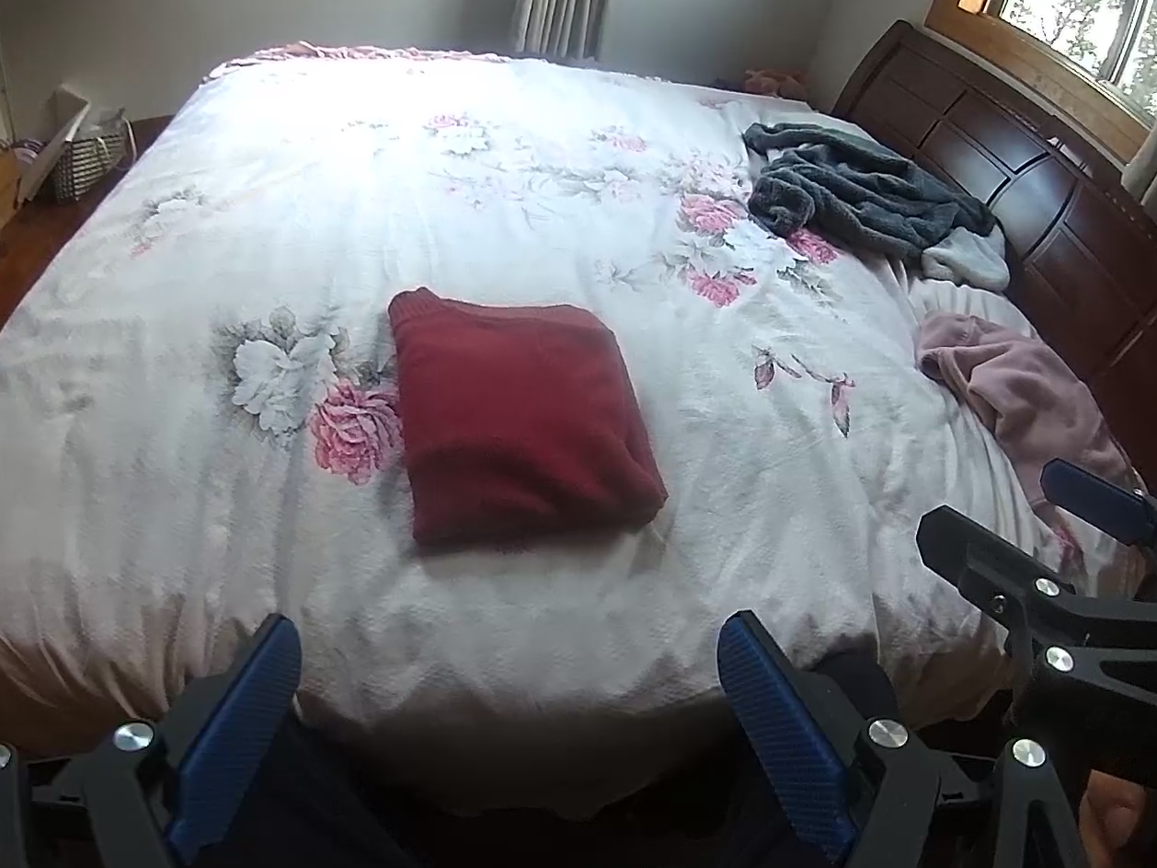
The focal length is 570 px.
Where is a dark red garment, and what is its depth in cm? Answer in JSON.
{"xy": [522, 420], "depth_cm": 52.3}
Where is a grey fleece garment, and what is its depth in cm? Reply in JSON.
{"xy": [857, 189], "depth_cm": 91.9}
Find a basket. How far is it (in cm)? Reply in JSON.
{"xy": [91, 156], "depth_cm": 149.9}
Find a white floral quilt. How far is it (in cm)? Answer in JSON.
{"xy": [325, 202], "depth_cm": 81.1}
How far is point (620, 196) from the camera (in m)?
0.934
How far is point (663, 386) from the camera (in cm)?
64.0
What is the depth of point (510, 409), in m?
0.529
